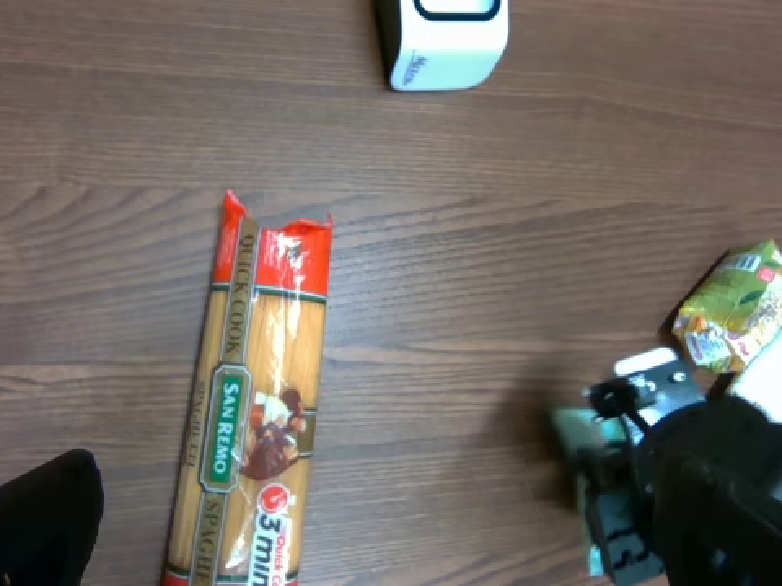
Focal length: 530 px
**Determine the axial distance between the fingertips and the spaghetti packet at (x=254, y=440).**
0.189 metres

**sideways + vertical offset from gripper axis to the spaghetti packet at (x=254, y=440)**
Left: 0.073 metres, down: 0.159 metres

